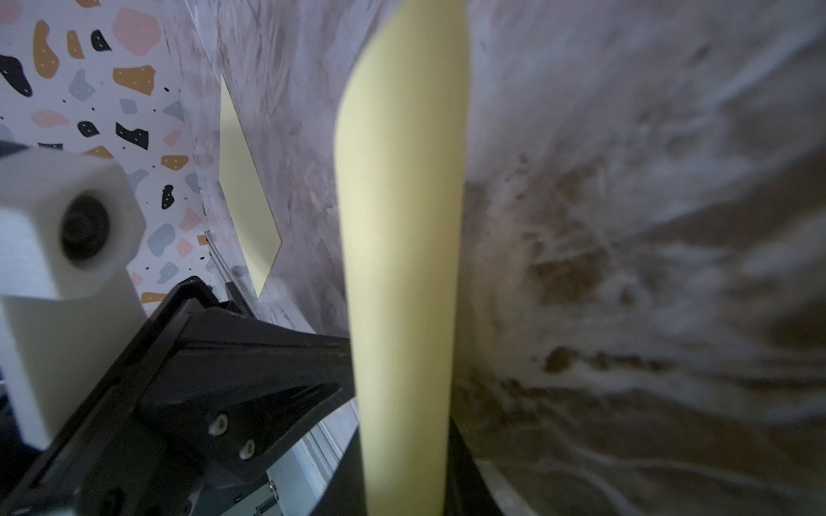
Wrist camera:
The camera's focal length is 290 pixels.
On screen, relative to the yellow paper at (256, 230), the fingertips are lower.
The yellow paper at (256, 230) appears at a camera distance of 26.0 cm.
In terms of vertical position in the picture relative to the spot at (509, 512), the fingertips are further up.
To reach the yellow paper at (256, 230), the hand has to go left.
